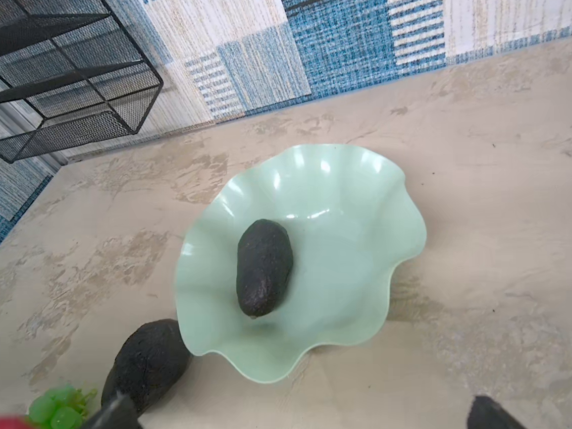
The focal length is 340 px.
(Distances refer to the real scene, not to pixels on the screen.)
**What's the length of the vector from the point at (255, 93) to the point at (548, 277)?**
497 millimeters

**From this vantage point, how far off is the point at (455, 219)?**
313 millimeters

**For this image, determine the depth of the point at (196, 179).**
536 millimeters

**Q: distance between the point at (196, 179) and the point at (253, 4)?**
253 millimeters

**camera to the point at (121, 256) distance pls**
486 millimeters

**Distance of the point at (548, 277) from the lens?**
251 millimeters

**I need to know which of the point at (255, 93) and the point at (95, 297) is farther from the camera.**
the point at (255, 93)

